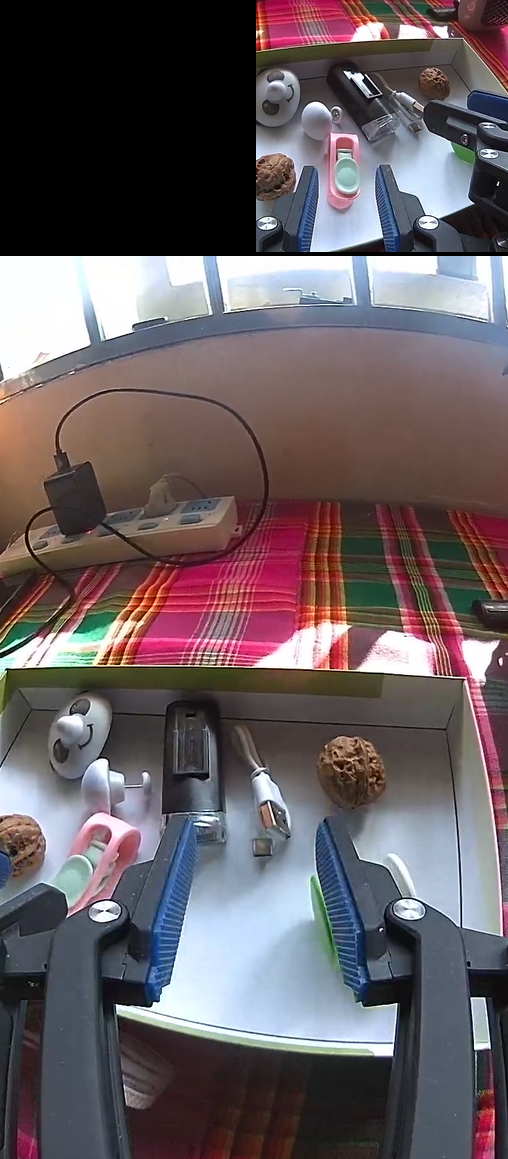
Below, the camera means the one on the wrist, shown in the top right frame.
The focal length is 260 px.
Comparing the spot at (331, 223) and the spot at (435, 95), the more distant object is the spot at (435, 95).
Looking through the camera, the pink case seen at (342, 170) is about 146 mm away.
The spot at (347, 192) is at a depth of 140 mm.
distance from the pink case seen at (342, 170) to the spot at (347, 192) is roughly 13 mm
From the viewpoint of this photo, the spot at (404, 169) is 183 mm away.
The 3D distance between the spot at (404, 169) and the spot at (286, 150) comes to 83 mm.
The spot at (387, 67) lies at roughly 236 mm from the camera.
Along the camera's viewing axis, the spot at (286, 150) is 169 mm out.
